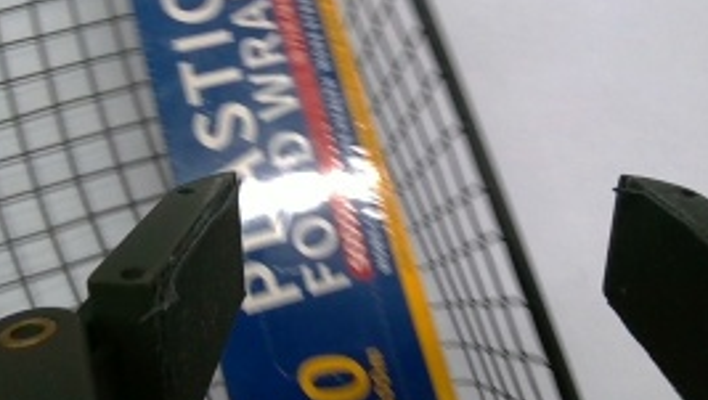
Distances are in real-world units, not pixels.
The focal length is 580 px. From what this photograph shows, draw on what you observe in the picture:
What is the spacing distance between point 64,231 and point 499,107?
0.162m

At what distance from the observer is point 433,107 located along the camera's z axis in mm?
218

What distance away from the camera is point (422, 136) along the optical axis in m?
0.215

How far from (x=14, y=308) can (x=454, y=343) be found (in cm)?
14.8

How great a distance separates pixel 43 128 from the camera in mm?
200

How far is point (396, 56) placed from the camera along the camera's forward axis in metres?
0.220

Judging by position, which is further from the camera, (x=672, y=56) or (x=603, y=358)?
(x=672, y=56)

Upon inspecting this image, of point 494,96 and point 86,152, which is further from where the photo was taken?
point 494,96

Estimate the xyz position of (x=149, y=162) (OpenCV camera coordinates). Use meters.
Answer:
(-0.071, -0.013, 0.201)

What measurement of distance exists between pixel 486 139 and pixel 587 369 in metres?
0.093

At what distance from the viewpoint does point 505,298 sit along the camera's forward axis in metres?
0.208

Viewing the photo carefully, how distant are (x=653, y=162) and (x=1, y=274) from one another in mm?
240

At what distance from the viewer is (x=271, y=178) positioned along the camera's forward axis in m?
0.146

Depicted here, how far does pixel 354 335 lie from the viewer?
0.139 m

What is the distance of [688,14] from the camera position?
0.238 meters

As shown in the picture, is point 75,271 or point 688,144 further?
point 688,144

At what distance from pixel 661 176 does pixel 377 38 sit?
4.89 inches

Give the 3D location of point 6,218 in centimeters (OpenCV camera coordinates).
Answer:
(-11.6, 0.6, 19.3)

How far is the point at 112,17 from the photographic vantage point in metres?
0.210

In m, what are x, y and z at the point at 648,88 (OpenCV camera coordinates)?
(0.120, -0.045, 0.229)

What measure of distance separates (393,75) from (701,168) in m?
0.129
